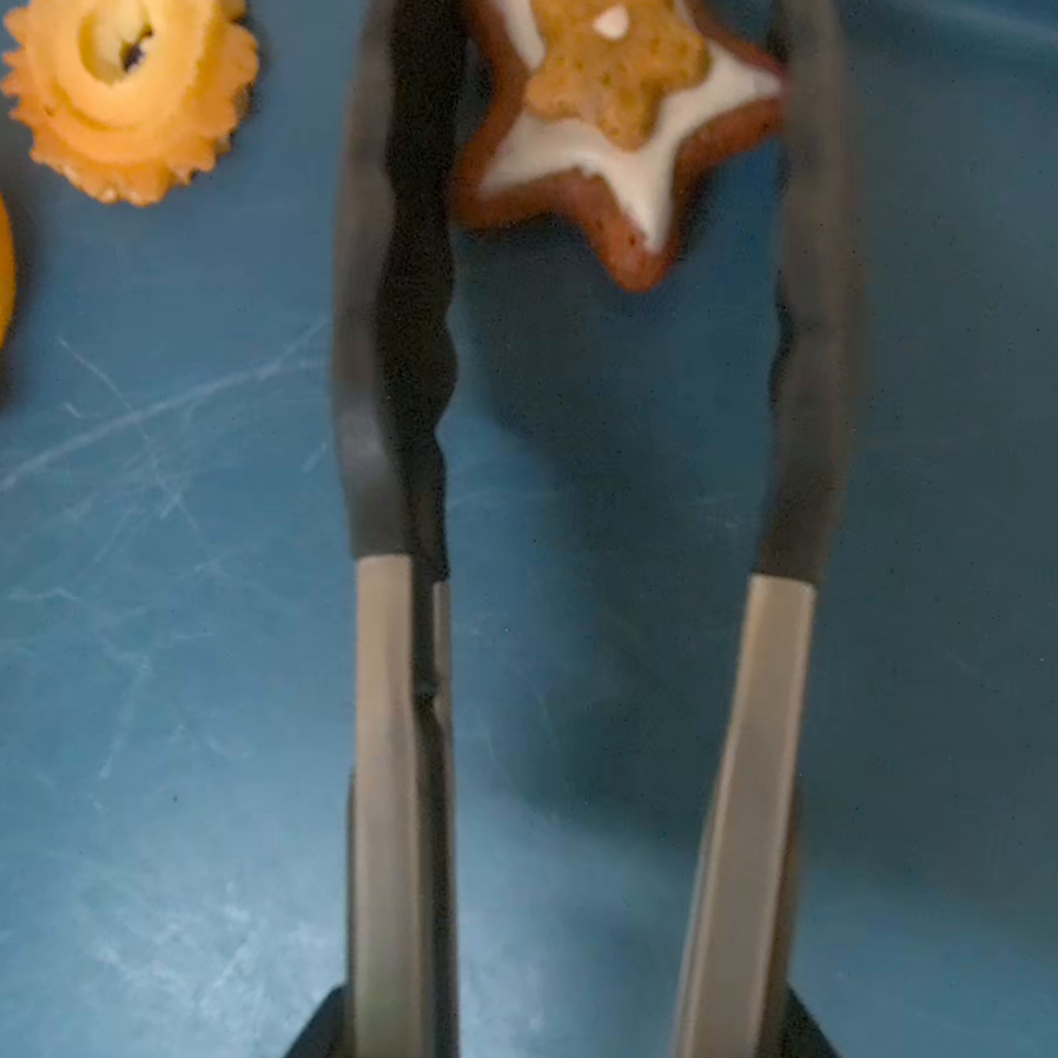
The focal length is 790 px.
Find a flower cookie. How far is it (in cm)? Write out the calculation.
Location: (633, 91)
Edge pixels: (492, 80), (780, 102)
Size in pixels = √((780 - 492)² + (102 - 80)²) = 289 px
Actual size ≈ 4.2 cm
Distance = focal length × actual size / size in pixels = 790 × 4.2 / 289 = 11.5 cm
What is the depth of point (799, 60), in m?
0.11
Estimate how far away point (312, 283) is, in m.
0.13
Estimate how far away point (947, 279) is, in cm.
12.1
